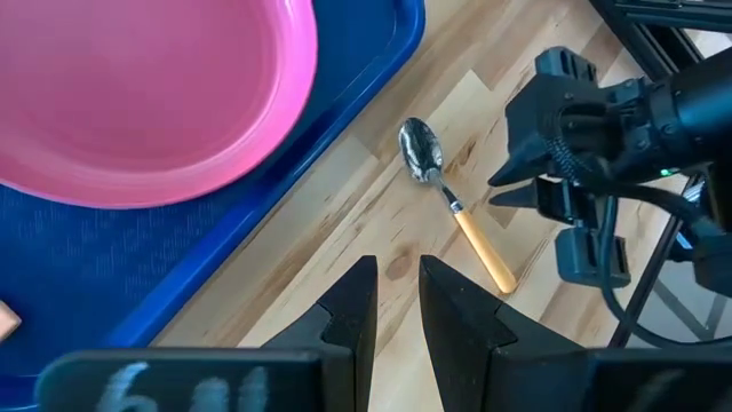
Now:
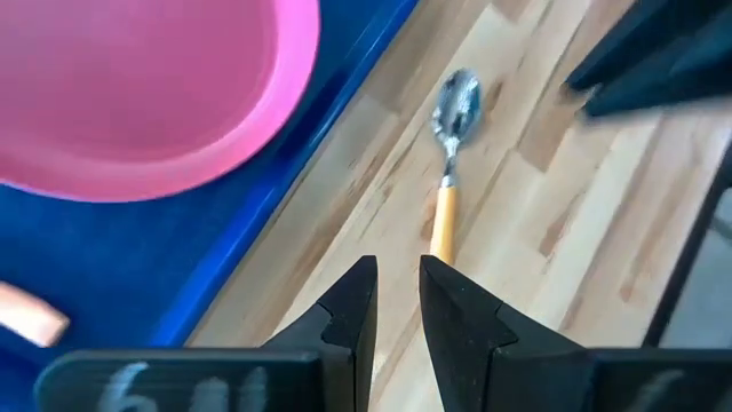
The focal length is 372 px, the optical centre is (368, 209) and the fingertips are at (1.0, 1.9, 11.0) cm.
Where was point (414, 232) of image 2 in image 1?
[381, 269]
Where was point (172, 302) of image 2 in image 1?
[134, 310]
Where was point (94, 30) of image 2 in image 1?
[104, 40]
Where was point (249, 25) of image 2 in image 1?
[251, 58]
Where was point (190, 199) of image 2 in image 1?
[170, 214]
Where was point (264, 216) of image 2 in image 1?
[239, 238]
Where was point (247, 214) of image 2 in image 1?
[223, 233]
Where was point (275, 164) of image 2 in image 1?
[255, 189]
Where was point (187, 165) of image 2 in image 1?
[178, 177]
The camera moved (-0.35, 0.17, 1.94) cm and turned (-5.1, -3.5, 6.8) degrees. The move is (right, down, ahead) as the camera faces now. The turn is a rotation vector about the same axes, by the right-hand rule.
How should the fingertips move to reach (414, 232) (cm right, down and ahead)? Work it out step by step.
Match in image 1: (381, 269)
Lens distortion: small
Corrected for the turn = (381, 269) rotated by (5.1, 3.5, -6.8) degrees = (409, 232)
Parallax in x = 409 − 414 = -5 px, too small to triangulate
Depth ≈ 30.8 cm
Right of the camera = (x − centre x) × depth ÷ focal length = (414 − 368) × 30.8 ÷ 372 = 3.8 cm
Down from the camera = (y − centre y) × depth ÷ focal length = (232 − 209) × 30.8 ÷ 372 = 1.9 cm
From the fingertips = (right, down, depth) − fingertips = (3.8, 1.9, 30.8) − (1.0, 1.9, 11.0) = (2.8, 0.0, 19.8) cm
Between the fingers? no
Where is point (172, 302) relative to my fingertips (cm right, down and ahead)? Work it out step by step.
Match in image 1: (134, 310)
Lens distortion: small
Corrected for the turn = (134, 310) rotated by (5.1, 3.5, -6.8) degrees = (180, 296)
Parallax in x = 180 − 172 = 8 px, too small to triangulate
Depth ≈ 25.4 cm
Right of the camera ≈ -13.6 cm
Down from the camera ≈ 6.5 cm
From the fingertips = (right, down, depth) − fingertips = (-13.6, 6.5, 25.4) − (1.0, 1.9, 11.0) = (-14.6, 4.6, 14.4) cm
Between the fingers? no
